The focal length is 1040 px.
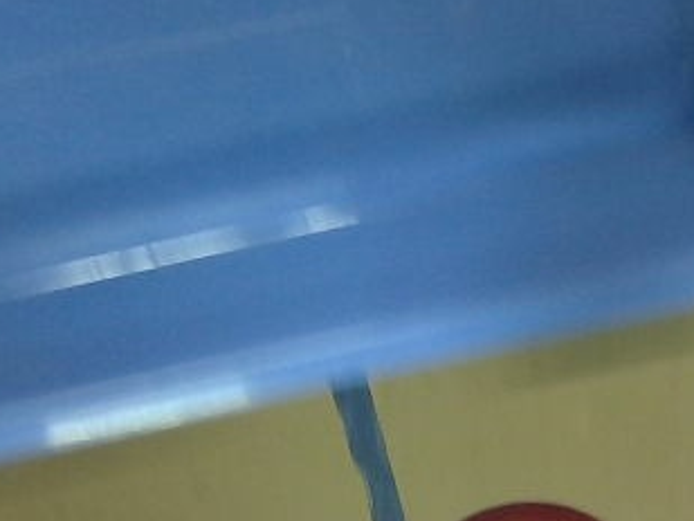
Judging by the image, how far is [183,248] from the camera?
0.24 meters

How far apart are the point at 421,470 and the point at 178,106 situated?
0.15 m

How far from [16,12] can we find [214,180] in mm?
54

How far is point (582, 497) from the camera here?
340mm

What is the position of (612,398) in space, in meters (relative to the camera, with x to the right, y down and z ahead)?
(0.079, 0.041, 0.306)

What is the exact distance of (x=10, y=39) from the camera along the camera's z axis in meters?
0.21

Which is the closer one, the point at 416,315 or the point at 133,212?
the point at 416,315

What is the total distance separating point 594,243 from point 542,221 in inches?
0.47

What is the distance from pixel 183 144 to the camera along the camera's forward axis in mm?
228

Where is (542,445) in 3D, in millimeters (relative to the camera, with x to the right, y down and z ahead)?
(60, 57, 319)

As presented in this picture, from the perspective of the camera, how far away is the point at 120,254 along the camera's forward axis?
23.9 cm

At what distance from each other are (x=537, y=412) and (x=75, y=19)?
0.17 m

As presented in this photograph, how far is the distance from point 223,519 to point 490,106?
0.552 ft

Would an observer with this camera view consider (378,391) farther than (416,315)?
Yes

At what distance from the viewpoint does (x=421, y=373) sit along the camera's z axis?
11.40 inches

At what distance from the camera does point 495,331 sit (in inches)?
8.44

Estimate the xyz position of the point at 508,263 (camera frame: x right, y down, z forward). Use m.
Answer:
(0.034, 0.001, 0.217)

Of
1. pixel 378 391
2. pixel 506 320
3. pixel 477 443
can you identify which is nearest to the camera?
pixel 506 320

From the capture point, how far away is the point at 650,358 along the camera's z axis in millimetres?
295

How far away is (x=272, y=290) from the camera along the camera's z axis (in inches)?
8.90

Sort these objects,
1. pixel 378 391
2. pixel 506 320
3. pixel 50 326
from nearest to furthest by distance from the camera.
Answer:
pixel 506 320 < pixel 50 326 < pixel 378 391

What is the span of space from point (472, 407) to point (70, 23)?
159 millimetres

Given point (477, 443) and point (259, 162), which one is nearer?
point (259, 162)
